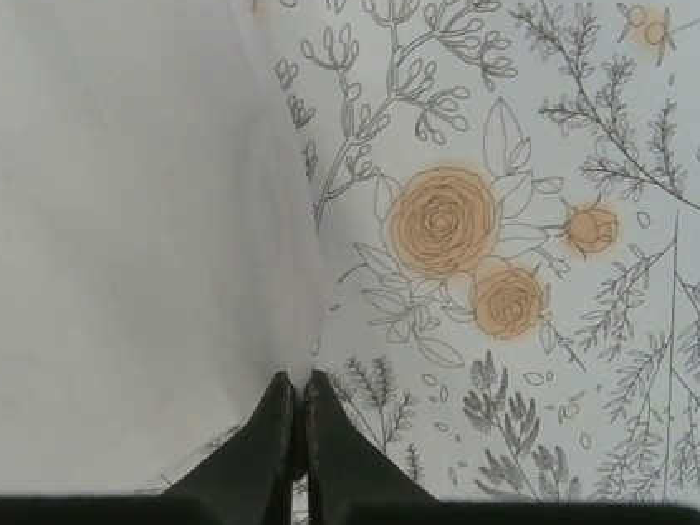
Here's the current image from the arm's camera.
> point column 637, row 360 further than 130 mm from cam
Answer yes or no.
yes
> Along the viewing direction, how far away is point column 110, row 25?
~192 mm
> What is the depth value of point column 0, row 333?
~210 mm
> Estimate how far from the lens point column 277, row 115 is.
~209 mm
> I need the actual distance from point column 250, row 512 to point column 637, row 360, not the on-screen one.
~229 mm
